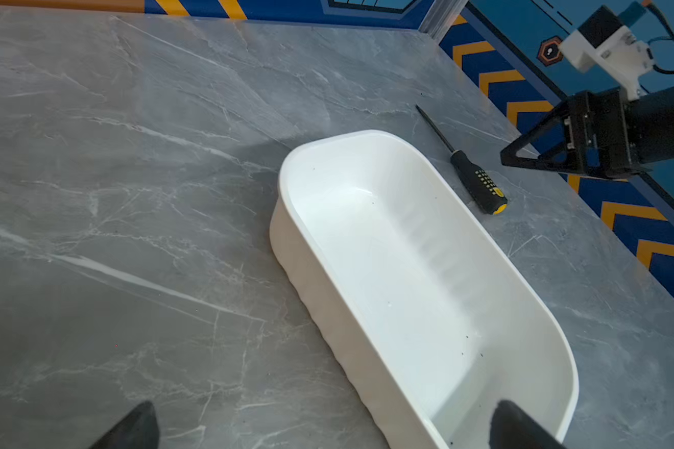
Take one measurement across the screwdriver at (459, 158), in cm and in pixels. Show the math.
Actual size ≈ 17.9 cm
Edge pixels: (426, 113), (500, 212)
Size in the image = √((500 − 426)² + (212 − 113)²) = 124 px
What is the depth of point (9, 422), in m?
0.162
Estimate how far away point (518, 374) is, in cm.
29.2
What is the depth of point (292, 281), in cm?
26.0
